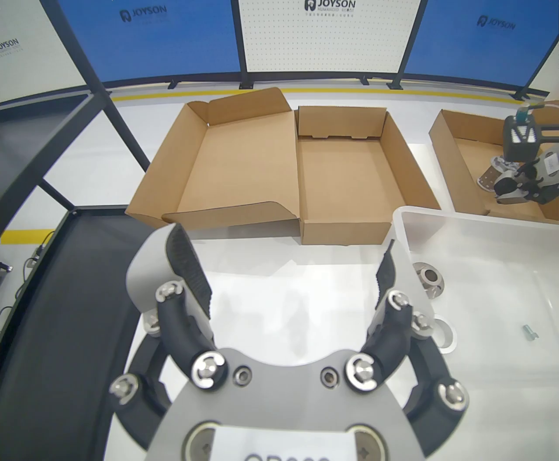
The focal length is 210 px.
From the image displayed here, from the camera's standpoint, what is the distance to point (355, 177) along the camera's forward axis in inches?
17.34

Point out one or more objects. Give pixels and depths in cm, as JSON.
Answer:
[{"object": "black rack", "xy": [53, 305], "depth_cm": 48.6}]

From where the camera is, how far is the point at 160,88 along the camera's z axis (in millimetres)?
1824

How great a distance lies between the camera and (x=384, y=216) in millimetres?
383

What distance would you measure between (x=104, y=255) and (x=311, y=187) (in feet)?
1.925

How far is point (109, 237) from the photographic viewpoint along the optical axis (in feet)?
1.933

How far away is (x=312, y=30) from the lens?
58.24 inches

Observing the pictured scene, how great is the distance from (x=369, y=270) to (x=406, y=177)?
0.699 ft

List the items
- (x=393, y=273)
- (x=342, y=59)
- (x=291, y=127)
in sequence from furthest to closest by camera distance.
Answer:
(x=342, y=59)
(x=291, y=127)
(x=393, y=273)

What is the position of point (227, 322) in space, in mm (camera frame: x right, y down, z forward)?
(-71, 131, 295)

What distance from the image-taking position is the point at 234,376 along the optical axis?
0.208ft

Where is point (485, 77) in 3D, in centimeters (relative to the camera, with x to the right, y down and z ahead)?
(166.9, -122.9, 147.6)

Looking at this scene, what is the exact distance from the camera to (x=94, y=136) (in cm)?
140.7

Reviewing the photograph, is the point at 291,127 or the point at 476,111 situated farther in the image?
the point at 476,111

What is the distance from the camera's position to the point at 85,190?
112.5 cm

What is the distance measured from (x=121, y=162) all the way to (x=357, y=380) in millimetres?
1570

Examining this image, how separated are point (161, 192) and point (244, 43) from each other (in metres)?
1.901

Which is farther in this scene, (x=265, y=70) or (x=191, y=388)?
(x=265, y=70)
